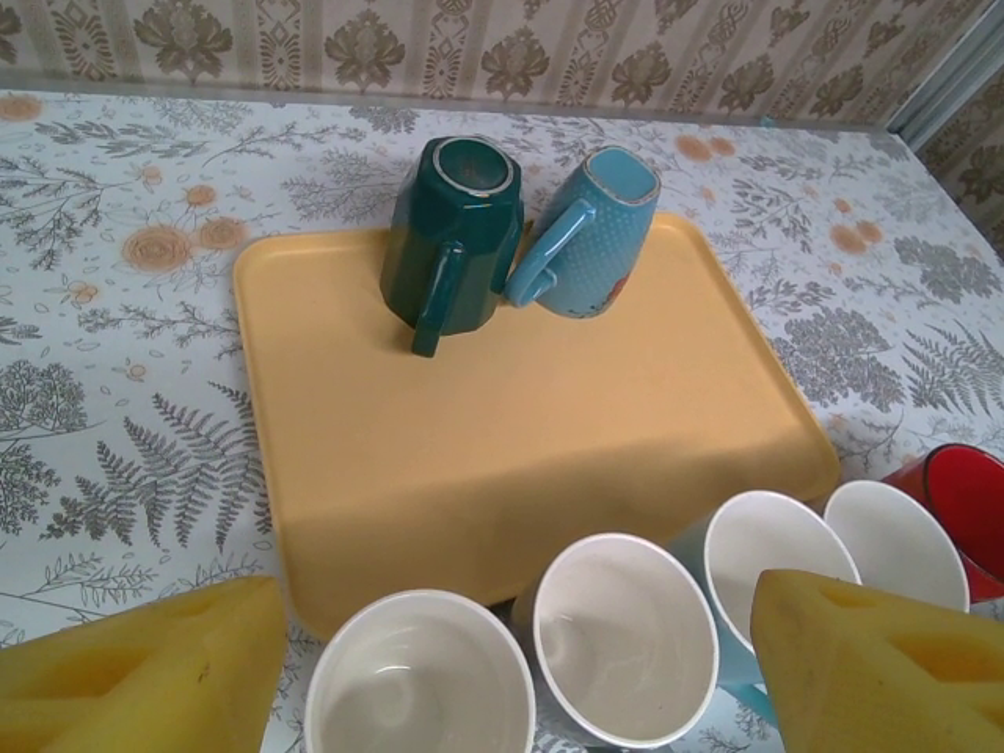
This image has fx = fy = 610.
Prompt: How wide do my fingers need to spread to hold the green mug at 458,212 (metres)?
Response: about 0.076 m

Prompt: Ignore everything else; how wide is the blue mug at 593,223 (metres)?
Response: about 0.071 m

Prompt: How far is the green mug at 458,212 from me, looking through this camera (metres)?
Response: about 0.335 m

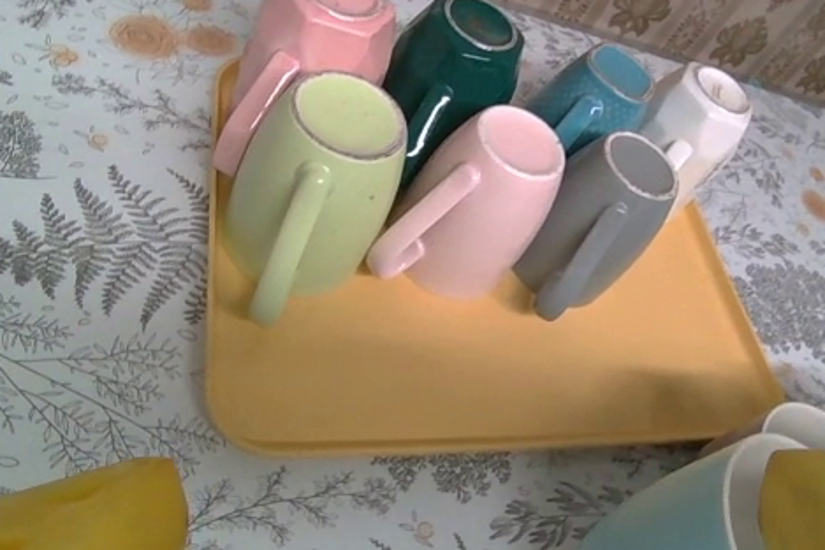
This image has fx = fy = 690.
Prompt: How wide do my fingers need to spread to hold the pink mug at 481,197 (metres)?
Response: about 0.072 m

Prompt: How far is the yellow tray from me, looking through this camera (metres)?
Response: about 0.370 m

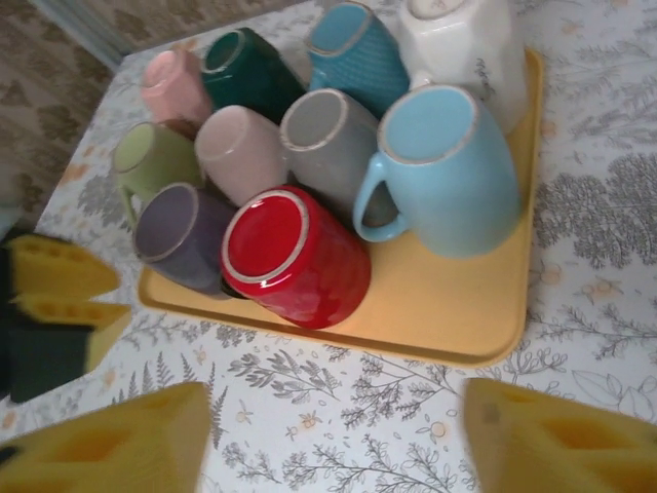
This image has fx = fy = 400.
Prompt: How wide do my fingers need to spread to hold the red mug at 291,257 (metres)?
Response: about 0.077 m

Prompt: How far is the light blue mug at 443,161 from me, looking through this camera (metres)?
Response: about 0.222 m

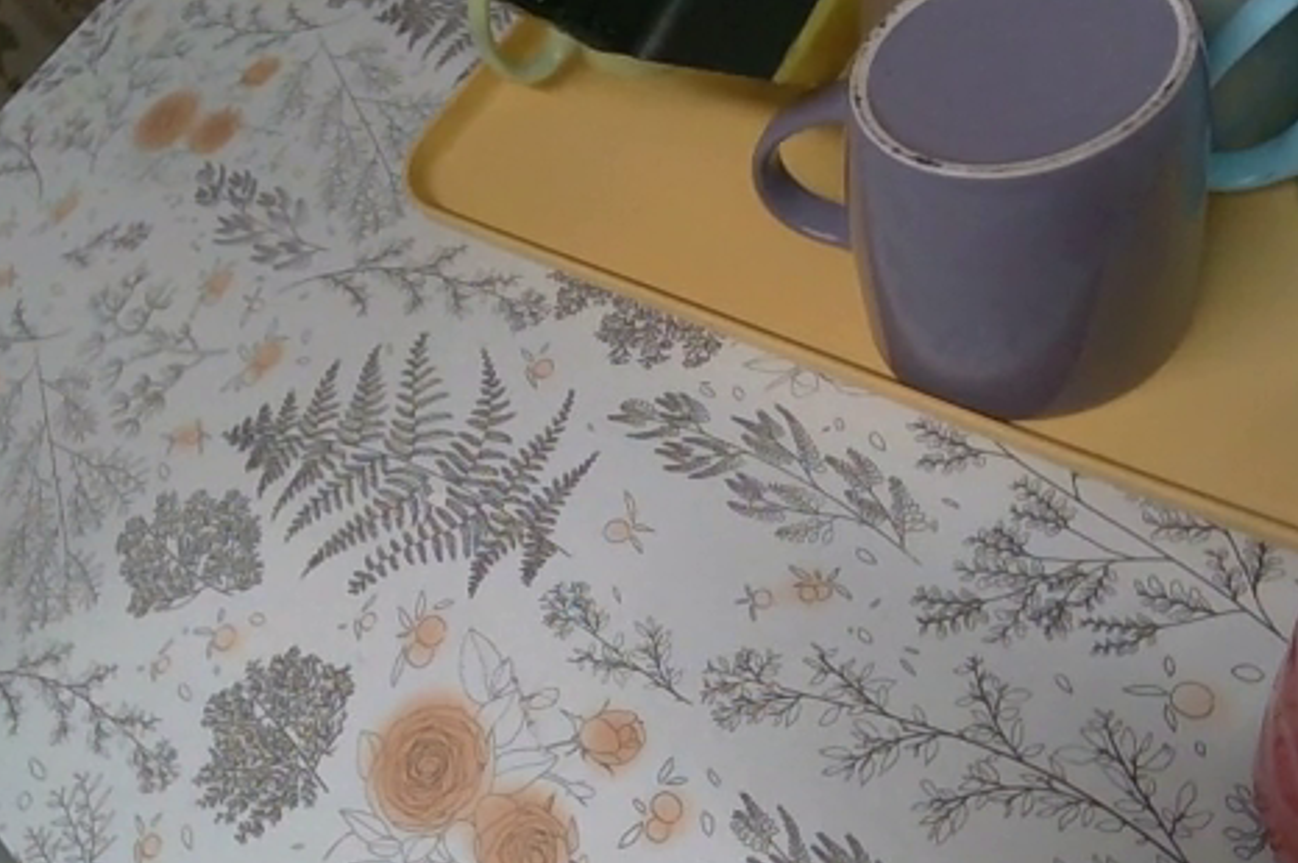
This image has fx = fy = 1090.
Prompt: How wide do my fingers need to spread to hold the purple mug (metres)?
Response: about 0.100 m

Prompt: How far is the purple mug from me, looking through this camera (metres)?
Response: about 0.244 m

